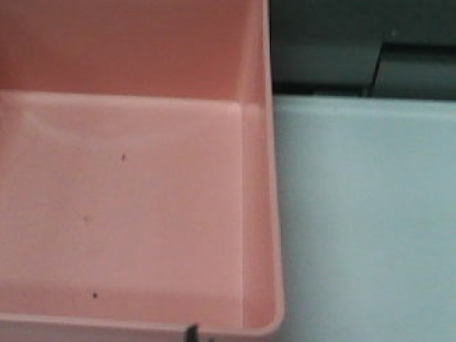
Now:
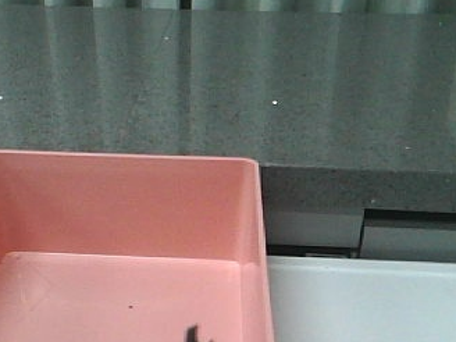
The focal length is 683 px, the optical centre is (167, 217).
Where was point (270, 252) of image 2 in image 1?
[275, 92]
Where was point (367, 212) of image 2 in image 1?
[386, 45]
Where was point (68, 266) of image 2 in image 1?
[55, 107]
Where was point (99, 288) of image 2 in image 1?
[89, 133]
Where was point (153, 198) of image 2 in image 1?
[147, 31]
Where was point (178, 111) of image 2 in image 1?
out of view
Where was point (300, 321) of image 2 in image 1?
[305, 171]
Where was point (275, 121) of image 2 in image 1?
out of view
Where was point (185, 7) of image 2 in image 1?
out of view
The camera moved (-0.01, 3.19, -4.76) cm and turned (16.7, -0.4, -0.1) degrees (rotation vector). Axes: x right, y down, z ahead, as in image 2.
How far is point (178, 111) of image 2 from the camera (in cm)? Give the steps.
Match in image 1: out of view, so can't triangulate
Depth ~ 71.2 cm
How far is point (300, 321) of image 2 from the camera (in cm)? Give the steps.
Match in image 1: (305, 171)
Lens distortion: small
With the camera's turn undone = (305, 171) rotated by (-16.7, 0.4, 0.1) degrees = (313, 373)
Disparity in y = 373 - 321 = 52 px
Pixels from centre = 373 - 217 = 156 px
Depth = (focal length * move down - pixels from centre * move ahead) / disparity = (683 * 3.19 - 156 * (-4.76)) / 52 = (2178.77 - (-742.56)) / 52 = 2921.33 / 52 = 56.2 cm
